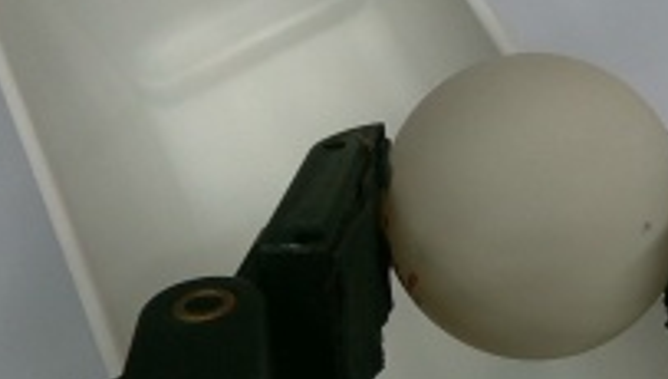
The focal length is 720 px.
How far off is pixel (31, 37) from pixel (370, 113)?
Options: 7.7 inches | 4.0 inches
4.0 inches
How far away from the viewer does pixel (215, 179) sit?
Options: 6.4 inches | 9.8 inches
9.8 inches
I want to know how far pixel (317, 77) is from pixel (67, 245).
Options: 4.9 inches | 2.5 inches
4.9 inches
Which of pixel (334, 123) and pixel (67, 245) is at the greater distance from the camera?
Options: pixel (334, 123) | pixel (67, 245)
pixel (334, 123)
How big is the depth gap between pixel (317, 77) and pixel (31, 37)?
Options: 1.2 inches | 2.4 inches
2.4 inches
